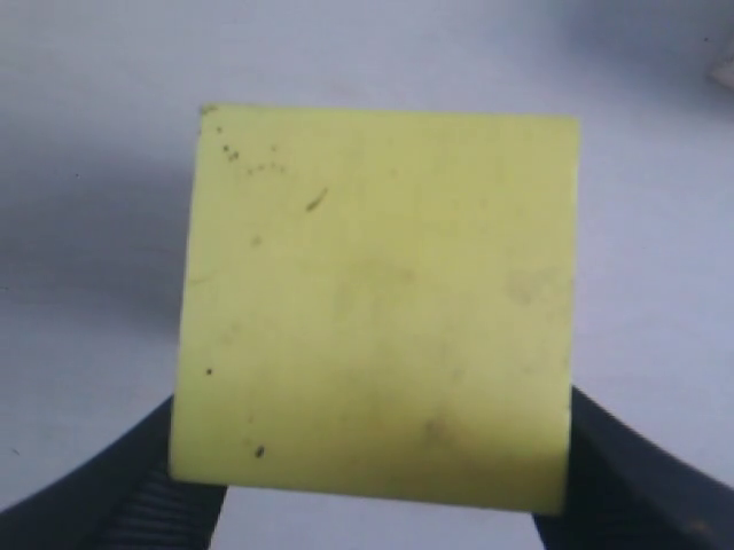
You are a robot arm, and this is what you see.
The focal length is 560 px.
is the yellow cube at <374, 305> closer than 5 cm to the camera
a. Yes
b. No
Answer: b
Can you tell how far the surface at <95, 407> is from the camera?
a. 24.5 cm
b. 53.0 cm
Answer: a
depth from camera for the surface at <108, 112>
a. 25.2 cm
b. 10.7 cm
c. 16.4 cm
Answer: a
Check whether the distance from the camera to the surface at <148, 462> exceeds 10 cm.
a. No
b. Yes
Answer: a
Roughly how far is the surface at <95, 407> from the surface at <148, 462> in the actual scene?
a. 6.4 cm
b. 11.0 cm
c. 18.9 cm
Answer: c
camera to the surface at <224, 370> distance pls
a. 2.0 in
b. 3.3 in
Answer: b
